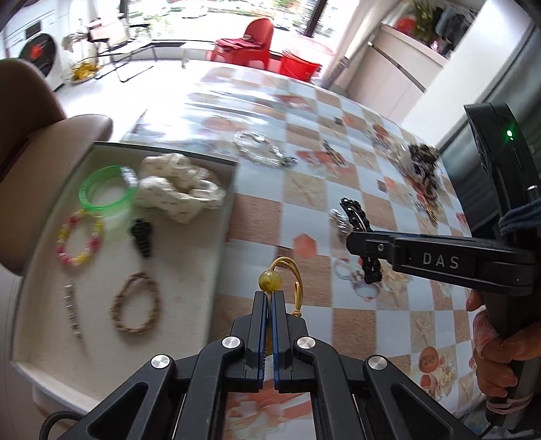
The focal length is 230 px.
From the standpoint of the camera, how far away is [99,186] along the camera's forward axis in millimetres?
228

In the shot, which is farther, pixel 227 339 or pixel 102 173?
pixel 102 173

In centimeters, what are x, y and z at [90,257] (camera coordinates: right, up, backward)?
(-19.2, -3.5, -18.3)

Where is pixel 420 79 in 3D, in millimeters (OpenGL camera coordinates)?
(770, 750, -821)

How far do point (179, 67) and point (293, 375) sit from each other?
217.6 cm

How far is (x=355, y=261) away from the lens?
10.85 inches

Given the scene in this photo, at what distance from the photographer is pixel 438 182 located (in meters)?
0.47

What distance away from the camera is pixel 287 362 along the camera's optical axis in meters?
0.07

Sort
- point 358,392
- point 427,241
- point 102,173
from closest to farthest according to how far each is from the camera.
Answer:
1. point 358,392
2. point 427,241
3. point 102,173

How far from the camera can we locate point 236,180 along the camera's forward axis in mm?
294

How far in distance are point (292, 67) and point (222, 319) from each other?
177.6cm

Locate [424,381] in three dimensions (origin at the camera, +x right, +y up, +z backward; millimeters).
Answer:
(219, -220, -202)

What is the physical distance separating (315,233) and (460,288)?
335mm

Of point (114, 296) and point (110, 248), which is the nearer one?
point (114, 296)

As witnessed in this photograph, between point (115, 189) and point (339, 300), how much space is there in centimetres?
30.2

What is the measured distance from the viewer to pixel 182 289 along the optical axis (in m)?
0.20

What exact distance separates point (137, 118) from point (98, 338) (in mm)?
339

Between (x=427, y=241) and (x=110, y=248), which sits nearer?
(x=427, y=241)

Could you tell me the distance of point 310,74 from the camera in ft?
4.95

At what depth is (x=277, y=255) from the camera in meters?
0.25

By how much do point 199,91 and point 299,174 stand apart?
273mm

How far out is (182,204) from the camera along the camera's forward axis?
0.21 m

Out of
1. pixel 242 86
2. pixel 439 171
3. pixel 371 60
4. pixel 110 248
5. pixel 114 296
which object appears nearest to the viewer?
pixel 114 296
